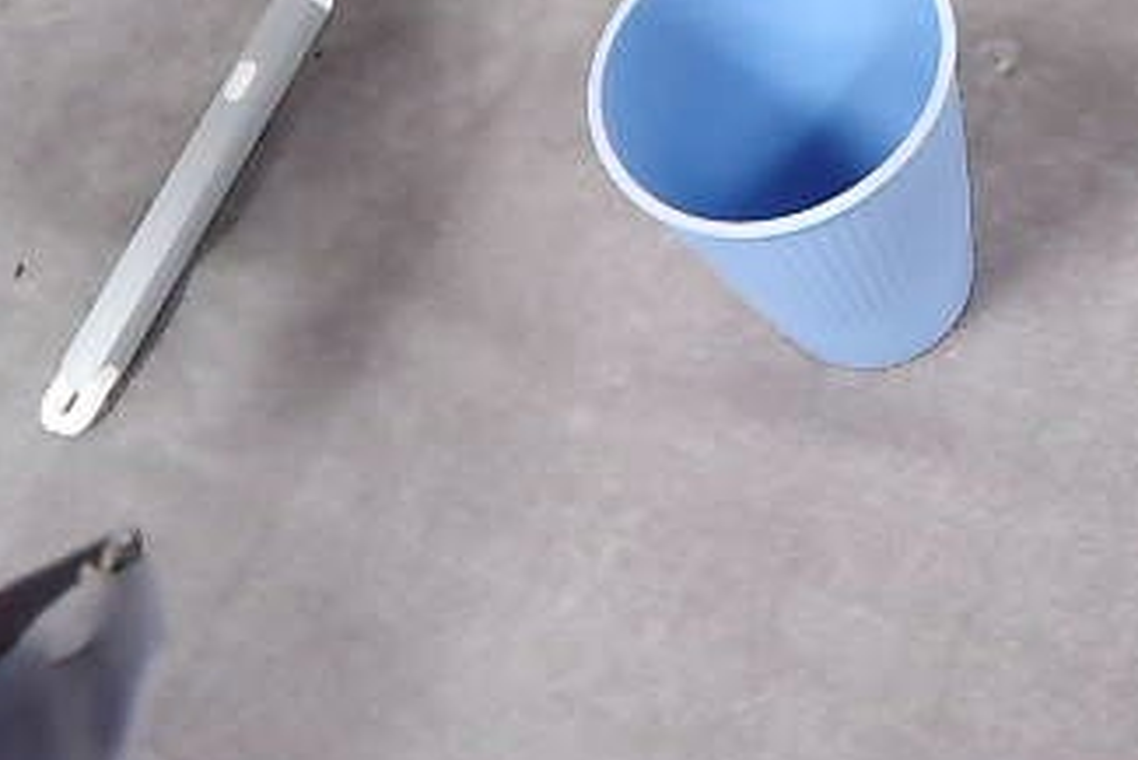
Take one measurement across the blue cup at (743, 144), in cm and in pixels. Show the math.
Physical span ~ 7.7 cm
Edge pixels: (603, 157), (959, 126)
Span in the image = sqrt((959 - 603)**2 + (157 - 126)**2) = 357 px
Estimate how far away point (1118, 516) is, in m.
0.383
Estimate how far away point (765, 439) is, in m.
0.419
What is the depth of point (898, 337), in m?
0.399
